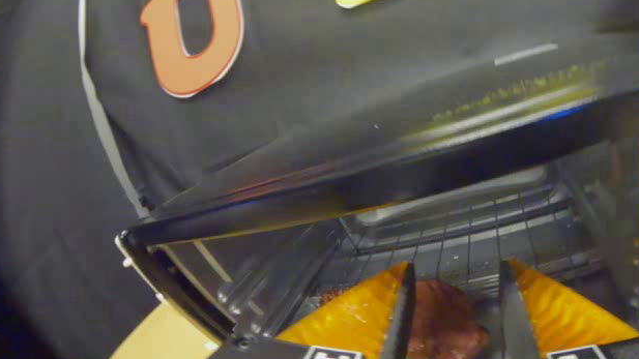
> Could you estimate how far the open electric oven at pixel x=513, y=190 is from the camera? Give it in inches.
12 inches.
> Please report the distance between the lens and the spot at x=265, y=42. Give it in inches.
21 inches.
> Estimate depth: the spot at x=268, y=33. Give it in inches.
20 inches.
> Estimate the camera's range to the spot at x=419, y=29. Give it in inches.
16 inches.
